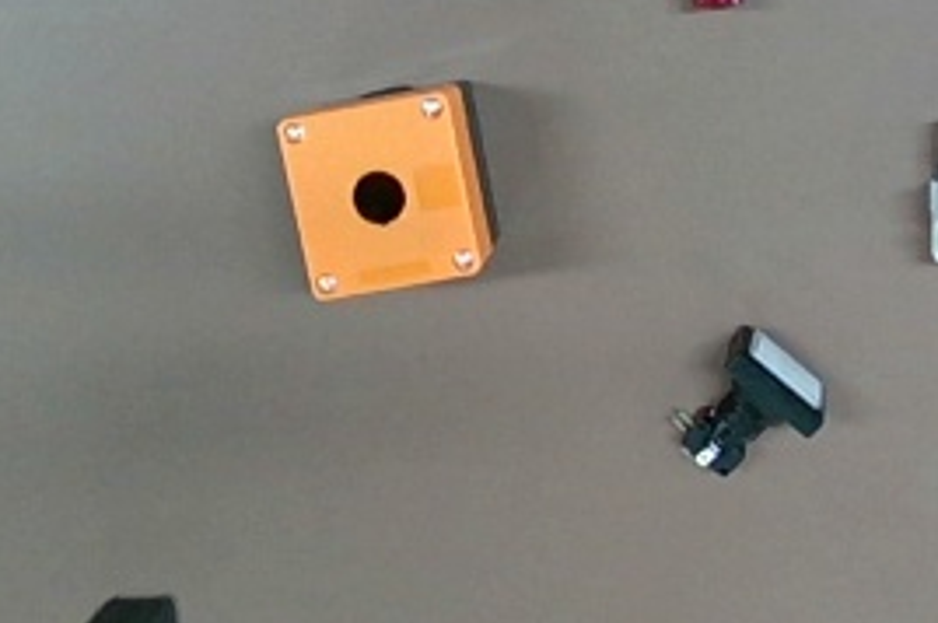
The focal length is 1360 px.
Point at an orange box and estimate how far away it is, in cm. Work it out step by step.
Pixel: (390, 166)
Edges: (294, 209), (484, 175)
Apparent span = √((484 − 294)² + (209 − 175)²) = 193 px
True span ≈ 7.9 cm
Depth = focal length × true span / apparent span = 1360 × 7.9 / 193 = 55.7 cm
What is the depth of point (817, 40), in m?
0.608
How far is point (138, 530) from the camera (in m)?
0.637
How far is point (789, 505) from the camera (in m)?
0.635
